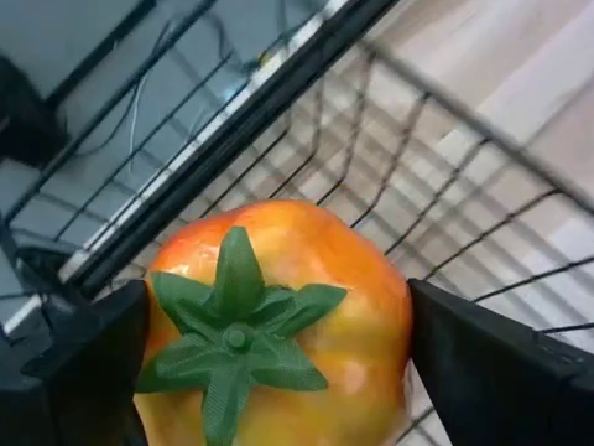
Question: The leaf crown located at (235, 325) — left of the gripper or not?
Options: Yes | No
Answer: Yes

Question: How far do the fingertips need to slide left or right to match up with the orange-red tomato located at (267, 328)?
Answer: 0.4 centimetres to the left

